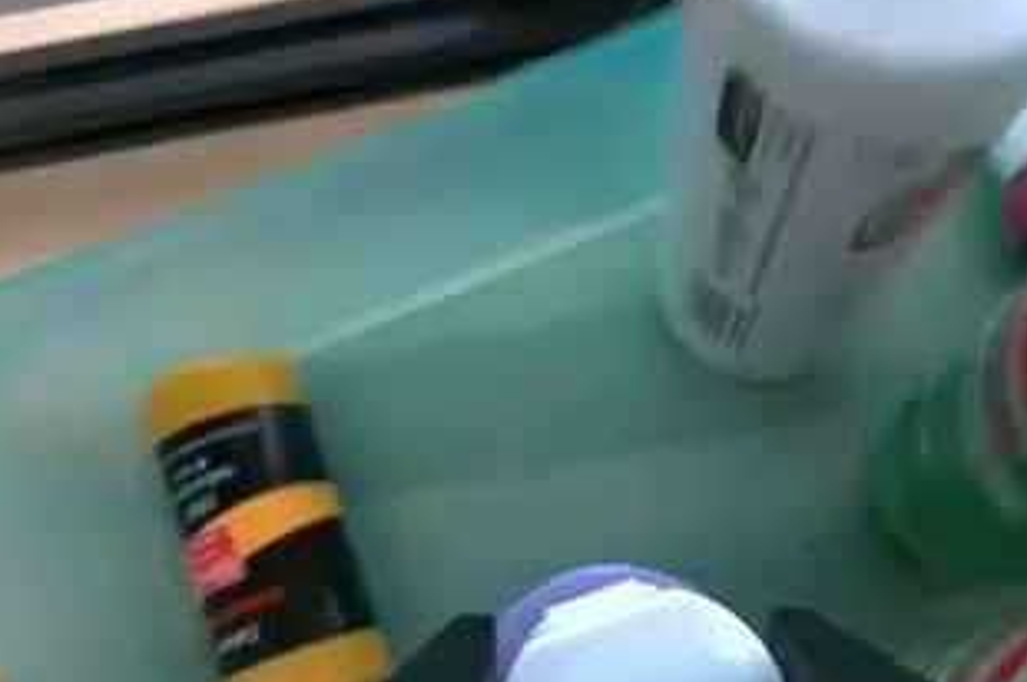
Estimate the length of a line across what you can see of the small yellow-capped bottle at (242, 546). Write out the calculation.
Actual size ≈ 3.3 cm
Endpoints: (183, 563), (343, 518)
Size in the image = √((343 - 183)² + (563 - 518)²) = 166 px
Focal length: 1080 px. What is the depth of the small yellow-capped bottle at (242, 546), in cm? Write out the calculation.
Depth = focal length × actual size / size in the image = 1080 × 3.3 / 166 = 21.5 cm
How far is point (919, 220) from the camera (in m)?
0.159
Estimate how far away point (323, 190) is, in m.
0.203
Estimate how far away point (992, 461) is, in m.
0.167
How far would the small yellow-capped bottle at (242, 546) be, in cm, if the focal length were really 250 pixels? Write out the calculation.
Depth = focal length × actual size / size in the image = 250 × 3.3 / 166 = 5.0 cm
